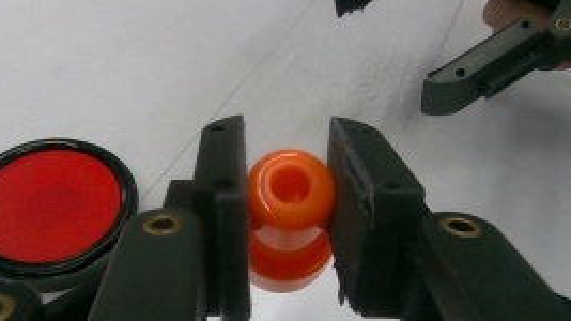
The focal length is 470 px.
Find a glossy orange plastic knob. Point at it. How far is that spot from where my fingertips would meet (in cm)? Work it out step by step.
Where the fingertips would meet: at (275, 181), depth ≈ 10.8 cm
Glossy orange plastic knob: at (289, 178), depth ≈ 10.5 cm
Forward = object depth - fingertip depth = 10.5 - 10.8 = -0.3 cm
Right of the fingertips ≈ 0.3 cm
Down from the fingertips ≈ 0.0 cm
Straight-line distance = sqrt(forward^2 + right^2 + down^2) = sqrt((-0.3)^2 + 0.3^2 + 0.0^2) = 0.4 cm
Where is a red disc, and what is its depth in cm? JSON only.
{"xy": [48, 206], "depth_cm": 18.4}
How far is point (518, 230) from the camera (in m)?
0.23
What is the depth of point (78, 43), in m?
0.26
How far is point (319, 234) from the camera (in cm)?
10.9
